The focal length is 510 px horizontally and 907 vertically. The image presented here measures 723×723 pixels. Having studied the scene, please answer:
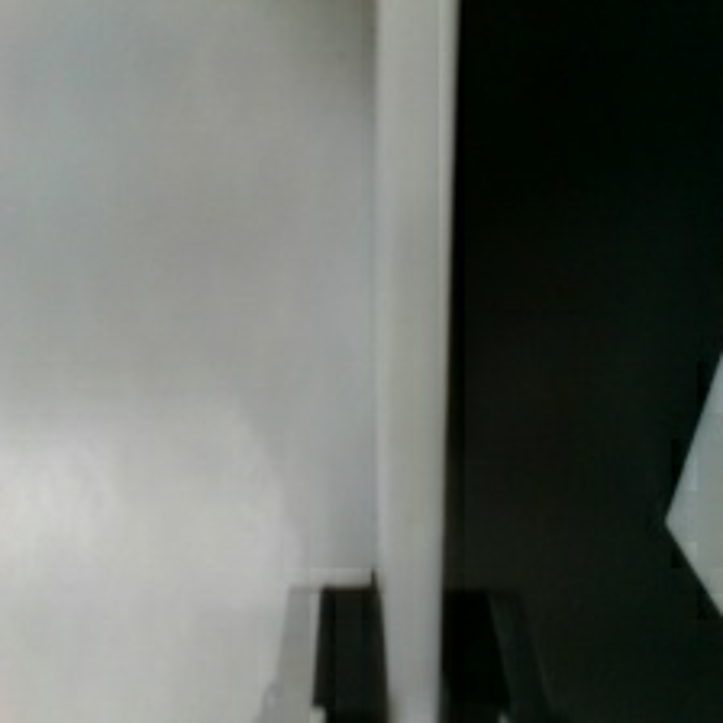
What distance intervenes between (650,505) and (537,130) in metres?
0.052

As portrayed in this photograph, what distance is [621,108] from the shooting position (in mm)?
88

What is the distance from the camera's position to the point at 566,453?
0.332ft

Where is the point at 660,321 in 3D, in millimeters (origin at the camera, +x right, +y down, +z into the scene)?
(56, -4, 97)

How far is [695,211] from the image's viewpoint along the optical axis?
0.093 m

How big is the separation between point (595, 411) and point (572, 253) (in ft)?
0.064

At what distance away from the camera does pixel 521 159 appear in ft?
0.289

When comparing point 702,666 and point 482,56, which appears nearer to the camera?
point 482,56

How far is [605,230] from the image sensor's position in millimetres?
92

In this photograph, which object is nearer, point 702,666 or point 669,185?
point 669,185

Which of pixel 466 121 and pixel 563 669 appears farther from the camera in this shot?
pixel 563 669

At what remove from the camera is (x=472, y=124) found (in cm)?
8.7

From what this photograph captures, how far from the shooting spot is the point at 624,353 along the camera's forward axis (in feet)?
0.320

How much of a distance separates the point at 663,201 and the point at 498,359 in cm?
3.3

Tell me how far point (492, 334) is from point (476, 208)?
0.55 inches

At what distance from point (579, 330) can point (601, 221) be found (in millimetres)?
12

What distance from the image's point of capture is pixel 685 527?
0.108 meters

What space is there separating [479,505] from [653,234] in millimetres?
43

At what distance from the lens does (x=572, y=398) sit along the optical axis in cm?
9.9

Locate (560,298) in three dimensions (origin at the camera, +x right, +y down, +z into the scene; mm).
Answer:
(36, -6, 94)

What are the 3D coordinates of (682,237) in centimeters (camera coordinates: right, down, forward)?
(5.8, -1.2, 9.4)
